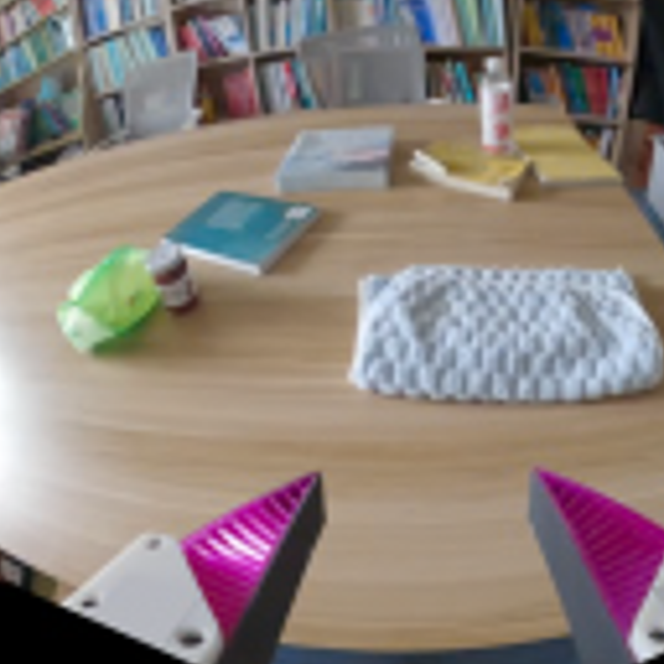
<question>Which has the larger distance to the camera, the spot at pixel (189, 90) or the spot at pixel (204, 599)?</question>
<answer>Probably the spot at pixel (189, 90).</answer>
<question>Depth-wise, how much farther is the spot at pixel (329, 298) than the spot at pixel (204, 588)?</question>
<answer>Estimated 531 millimeters.</answer>
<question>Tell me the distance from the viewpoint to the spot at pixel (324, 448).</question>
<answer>Around 463 millimeters.</answer>
